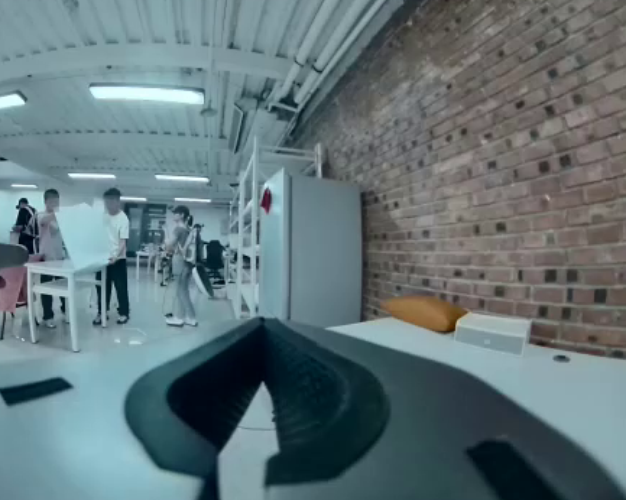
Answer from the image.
- From where this photo was taken, how far away is point (x=376, y=64) in meters? Just the number.
= 1.21
- From where this photo was taken, how far away is point (x=285, y=165) in meters? Just the number.
= 1.96
- From where this photo was taken, how far away is point (x=435, y=262) in meters? Just the number.
= 1.03
